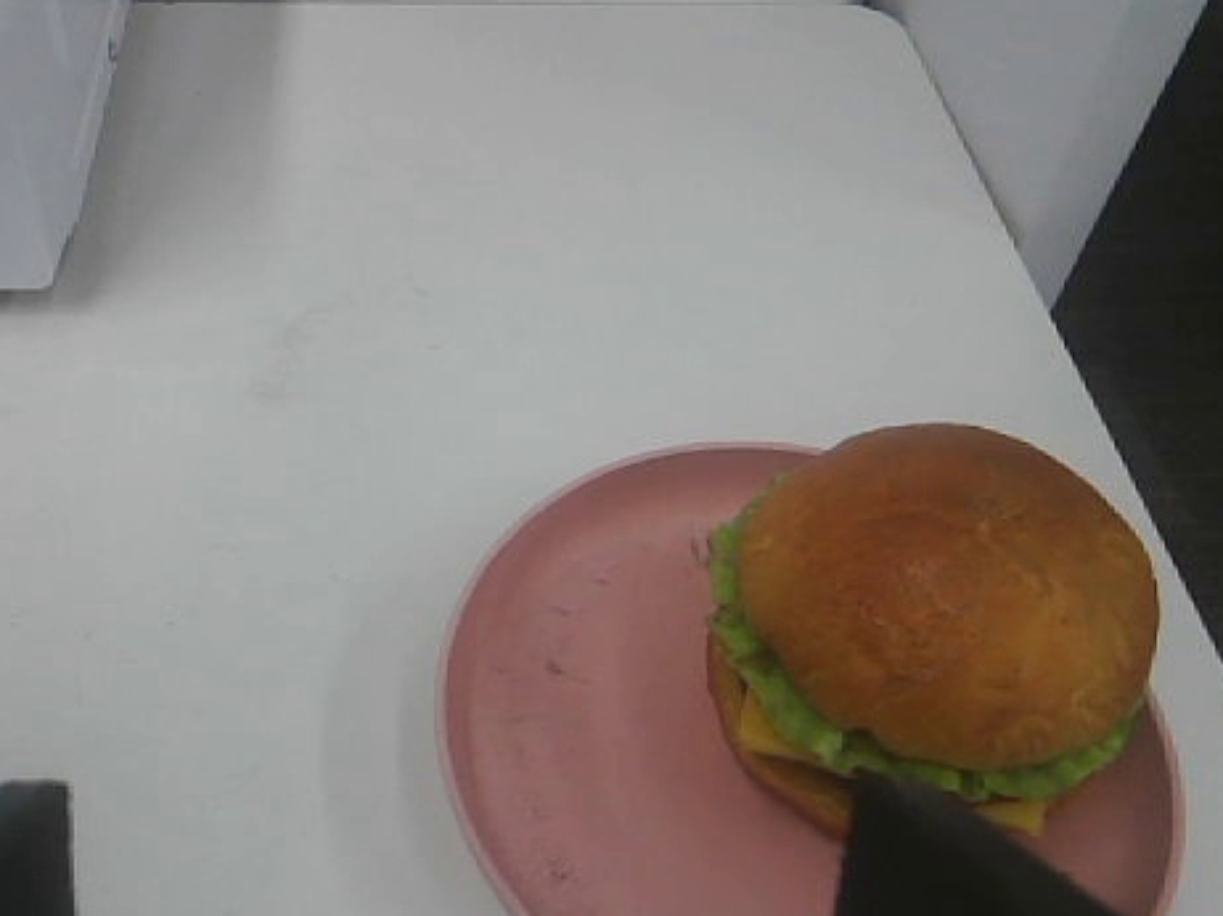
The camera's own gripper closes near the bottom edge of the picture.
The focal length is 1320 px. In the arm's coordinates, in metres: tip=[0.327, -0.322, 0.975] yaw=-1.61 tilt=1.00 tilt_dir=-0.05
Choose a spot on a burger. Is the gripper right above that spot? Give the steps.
Burger: at (933, 623)
Spot straight below the gripper: below the image
Offset right in the image ≈ 0.119 m
Offset up in the image ≈ 0.119 m
Image right, in the arm's axes = (cos(yaw), sin(yaw)) = (cos(-1.61), sin(-1.61)) = (-0.039, -0.999)
Image up, in the arm's axes = (-sin(yaw), cos(yaw)) = (0.999, -0.039)
Move = offset right · image right + offset up · image up = 0.119 · (-0.039, -0.999) + 0.119 · (0.999, -0.039) = (0.114, -0.124) m
New position = tip + move = (0.327, -0.322) + (0.114, -0.124) = (0.441, -0.446) m
Distance to move = √(0.114² + (-0.124)²) = 0.168 m
Lined up (within 0.02 m)? 0.168 ≥ 0.02, so no
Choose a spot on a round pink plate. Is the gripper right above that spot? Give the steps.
Round pink plate: at (602, 745)
Spot straight below the gripper: below the image
Offset right in the image ≈ 0.055 m
Offset up in the image ≈ 0.131 m
Image right, in the arm's axes = (cos(yaw), sin(yaw)) = (cos(-1.61), sin(-1.61)) = (-0.039, -0.999)
Image up, in the arm's axes = (-sin(yaw), cos(yaw)) = (0.999, -0.039)
Move = offset right · image right + offset up · image up = 0.055 · (-0.039, -0.999) + 0.131 · (0.999, -0.039) = (0.129, -0.060) m
New position = tip + move = (0.327, -0.322) + (0.129, -0.060) = (0.456, -0.382) m
Distance to move = √(0.129² + (-0.060)²) = 0.142 m
Lined up (within 0.02 m)? 0.142 ≥ 0.02, so no
